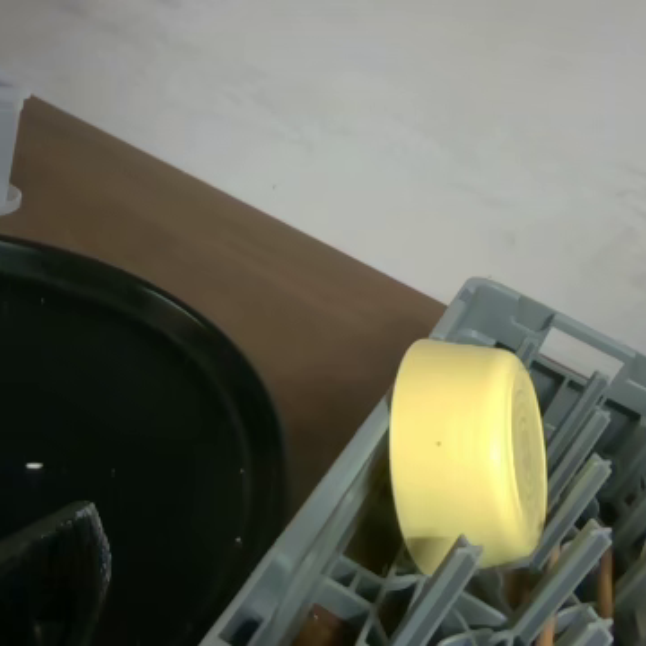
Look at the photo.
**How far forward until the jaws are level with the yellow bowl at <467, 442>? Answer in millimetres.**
129 millimetres.

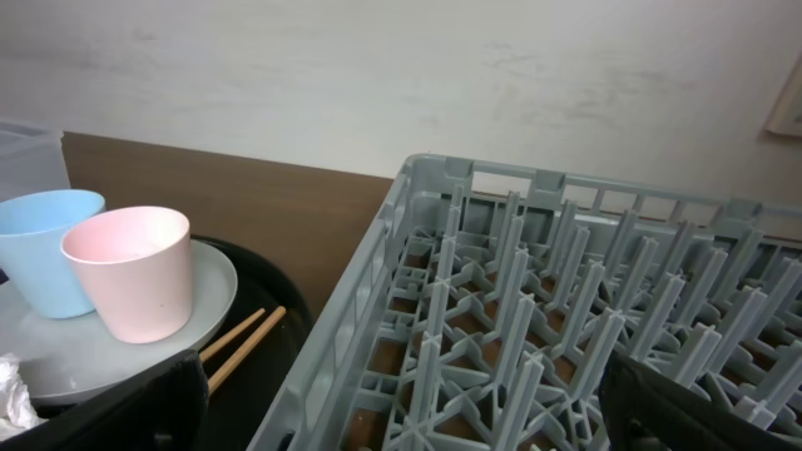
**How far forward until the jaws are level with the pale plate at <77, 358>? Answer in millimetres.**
153 millimetres.

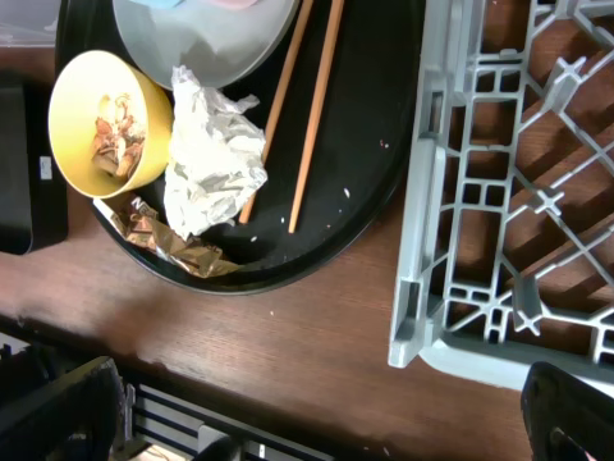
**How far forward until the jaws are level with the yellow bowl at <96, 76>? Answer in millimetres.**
316 millimetres.

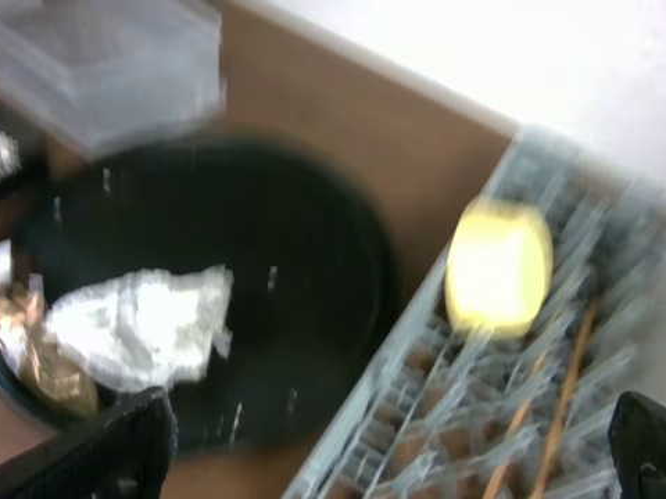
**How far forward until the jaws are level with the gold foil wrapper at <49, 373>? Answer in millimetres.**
177 millimetres.

